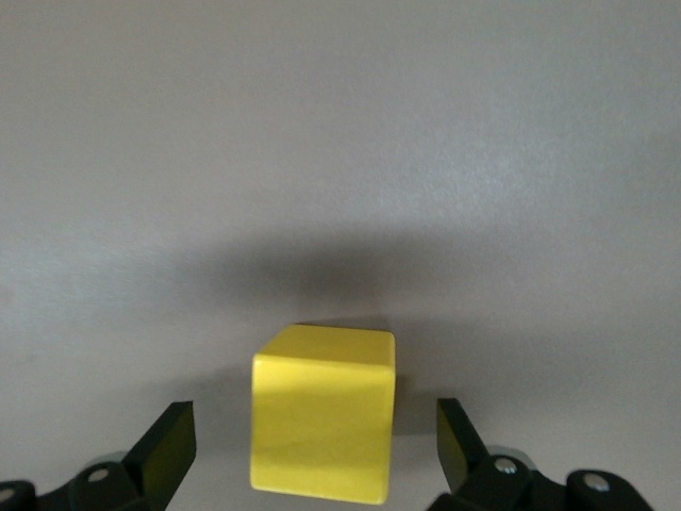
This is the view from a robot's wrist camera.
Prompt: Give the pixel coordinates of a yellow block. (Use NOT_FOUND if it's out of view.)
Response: x=325, y=413

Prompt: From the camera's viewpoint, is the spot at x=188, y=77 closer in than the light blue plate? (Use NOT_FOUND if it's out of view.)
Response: NOT_FOUND

